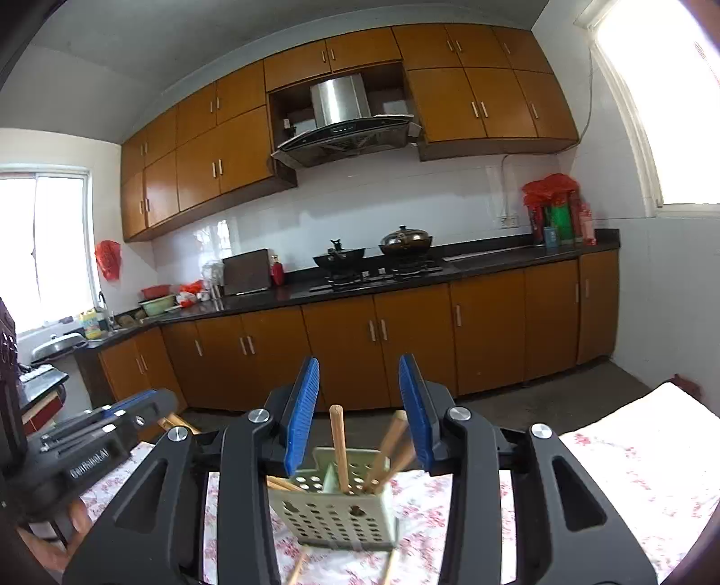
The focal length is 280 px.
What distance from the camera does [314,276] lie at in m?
1.912

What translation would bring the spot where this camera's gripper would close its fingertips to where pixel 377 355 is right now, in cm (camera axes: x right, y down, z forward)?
(8.9, 28.2, 125.6)

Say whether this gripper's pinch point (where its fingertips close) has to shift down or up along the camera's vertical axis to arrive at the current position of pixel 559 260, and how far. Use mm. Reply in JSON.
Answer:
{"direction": "up", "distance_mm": 201}

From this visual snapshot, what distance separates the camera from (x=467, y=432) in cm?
7.0

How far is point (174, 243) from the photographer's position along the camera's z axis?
2.080 metres

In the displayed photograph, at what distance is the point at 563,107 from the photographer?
1139 mm

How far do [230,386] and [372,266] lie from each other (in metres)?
1.170

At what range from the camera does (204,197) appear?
1.560 m

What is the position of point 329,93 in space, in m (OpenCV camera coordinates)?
(-0.183, -1.220, 1.380)

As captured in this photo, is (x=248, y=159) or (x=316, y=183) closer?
(x=248, y=159)

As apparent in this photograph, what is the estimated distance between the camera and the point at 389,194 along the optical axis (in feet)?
5.801

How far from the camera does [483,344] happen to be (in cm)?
130.9

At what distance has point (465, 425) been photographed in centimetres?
7.3

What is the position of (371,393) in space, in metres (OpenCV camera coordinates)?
(0.067, 0.548, 1.435)

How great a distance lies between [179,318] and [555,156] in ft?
9.522

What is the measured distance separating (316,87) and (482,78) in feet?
3.421

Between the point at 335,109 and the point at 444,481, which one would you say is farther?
the point at 335,109

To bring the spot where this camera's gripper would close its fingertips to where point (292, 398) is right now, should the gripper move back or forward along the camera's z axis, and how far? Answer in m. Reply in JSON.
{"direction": "back", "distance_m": 0.038}

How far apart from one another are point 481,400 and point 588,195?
150.5 cm

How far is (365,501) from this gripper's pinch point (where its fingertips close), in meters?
0.163

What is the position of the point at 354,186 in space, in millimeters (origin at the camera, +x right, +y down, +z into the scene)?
(-31, -713, 1789)

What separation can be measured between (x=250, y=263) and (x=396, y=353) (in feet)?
4.056

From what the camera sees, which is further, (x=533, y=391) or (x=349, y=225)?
(x=349, y=225)

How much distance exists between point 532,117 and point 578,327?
4.213 ft

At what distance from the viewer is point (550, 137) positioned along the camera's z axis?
1.215m
